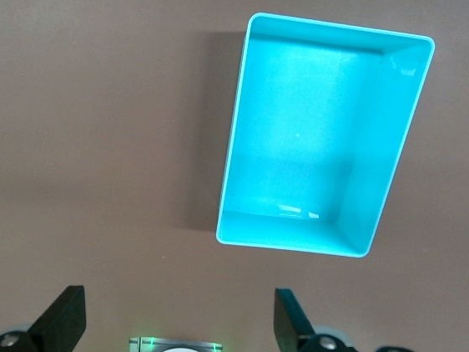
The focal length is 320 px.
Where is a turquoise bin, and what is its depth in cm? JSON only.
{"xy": [329, 92], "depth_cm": 52.1}
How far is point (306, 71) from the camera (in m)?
0.51
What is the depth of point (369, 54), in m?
0.50
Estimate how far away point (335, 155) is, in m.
0.55
